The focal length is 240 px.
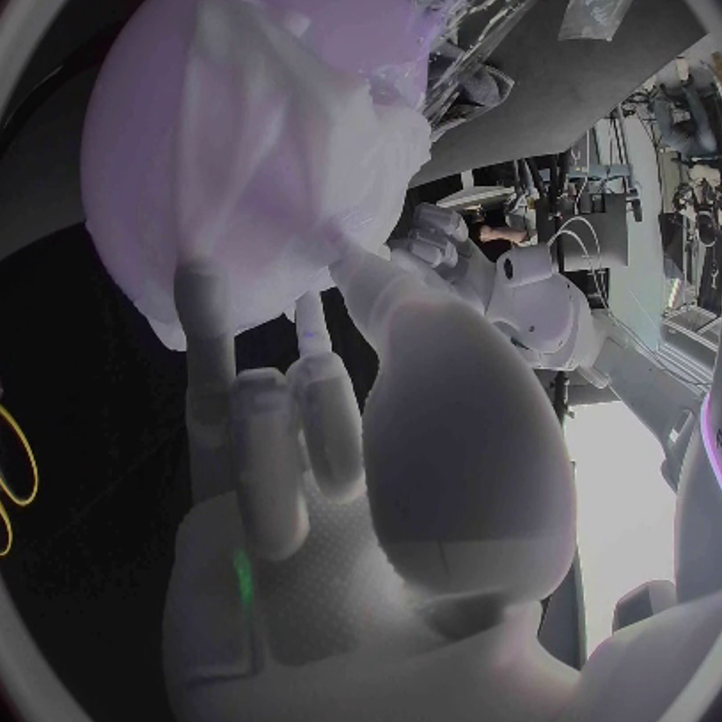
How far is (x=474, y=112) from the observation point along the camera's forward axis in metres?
0.18

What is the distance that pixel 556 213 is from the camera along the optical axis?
0.49 metres

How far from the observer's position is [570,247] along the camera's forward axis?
0.87m

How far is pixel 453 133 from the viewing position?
0.29 metres
